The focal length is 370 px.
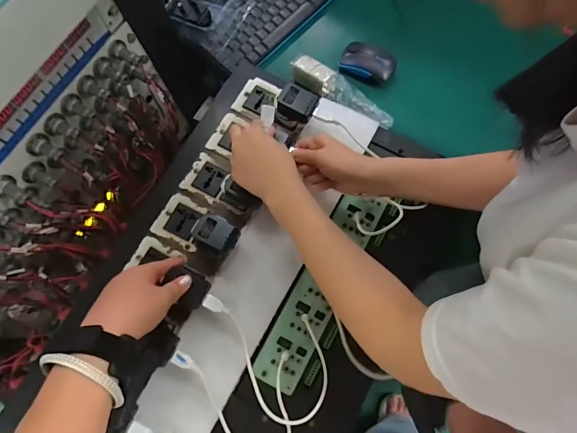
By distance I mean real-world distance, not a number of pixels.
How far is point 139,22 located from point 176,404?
519 millimetres

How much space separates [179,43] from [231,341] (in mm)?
486

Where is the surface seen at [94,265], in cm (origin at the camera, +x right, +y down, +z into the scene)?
(-29.9, 7.7, 60.2)

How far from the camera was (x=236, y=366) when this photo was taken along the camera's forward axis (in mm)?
471

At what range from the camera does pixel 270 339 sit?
1.559 ft

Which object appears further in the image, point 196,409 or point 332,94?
point 332,94

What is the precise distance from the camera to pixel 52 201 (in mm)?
546

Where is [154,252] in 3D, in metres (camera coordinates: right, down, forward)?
(-0.176, 0.048, 0.507)

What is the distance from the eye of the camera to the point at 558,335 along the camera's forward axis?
140mm

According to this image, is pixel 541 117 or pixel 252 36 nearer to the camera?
pixel 541 117

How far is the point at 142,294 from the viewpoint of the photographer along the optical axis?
0.361 metres

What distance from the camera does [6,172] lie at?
19.27 inches

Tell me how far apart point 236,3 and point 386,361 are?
605mm

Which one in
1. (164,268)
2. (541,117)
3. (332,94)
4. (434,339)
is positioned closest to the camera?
(434,339)

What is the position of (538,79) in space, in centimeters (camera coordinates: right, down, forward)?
(20.7, -11.3, 29.1)

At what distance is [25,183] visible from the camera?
51.7 cm

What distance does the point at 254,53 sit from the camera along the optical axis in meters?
0.629

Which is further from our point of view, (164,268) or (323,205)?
(323,205)

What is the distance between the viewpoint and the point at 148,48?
59.0 cm

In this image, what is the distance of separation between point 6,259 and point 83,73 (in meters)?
0.284

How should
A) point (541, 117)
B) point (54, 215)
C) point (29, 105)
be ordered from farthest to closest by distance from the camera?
point (54, 215) → point (29, 105) → point (541, 117)

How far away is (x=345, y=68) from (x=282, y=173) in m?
0.318

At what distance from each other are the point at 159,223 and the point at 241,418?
0.882 feet
